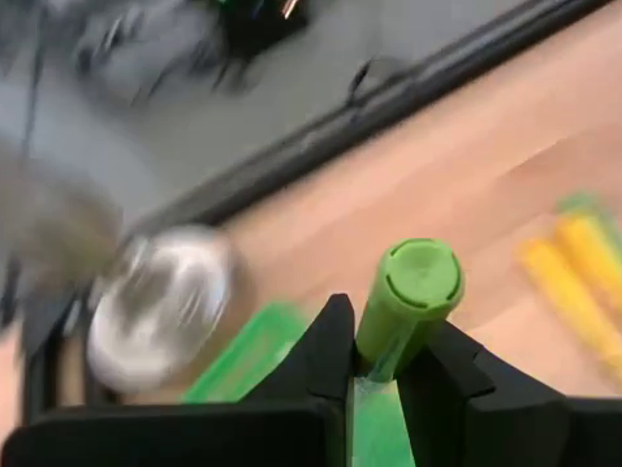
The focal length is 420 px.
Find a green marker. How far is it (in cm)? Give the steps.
Position in the image: (414, 297)
Edges: (373, 284), (430, 331)
Apparent size = √((430 - 373)² + (331 - 284)²) = 74 px
Real size ≈ 1.1 cm
Distance = focal length · real size / apparent size = 420 · 1.1 / 74 = 6.2 cm
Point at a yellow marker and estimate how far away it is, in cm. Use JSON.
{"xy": [544, 263], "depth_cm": 29.0}
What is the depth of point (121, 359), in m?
0.31
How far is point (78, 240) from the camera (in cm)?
24.3
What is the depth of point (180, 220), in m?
0.41
